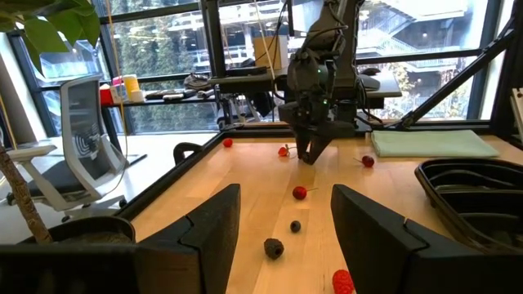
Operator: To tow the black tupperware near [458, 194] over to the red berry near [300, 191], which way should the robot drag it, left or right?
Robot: left
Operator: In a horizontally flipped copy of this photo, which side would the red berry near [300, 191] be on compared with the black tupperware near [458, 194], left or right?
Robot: right
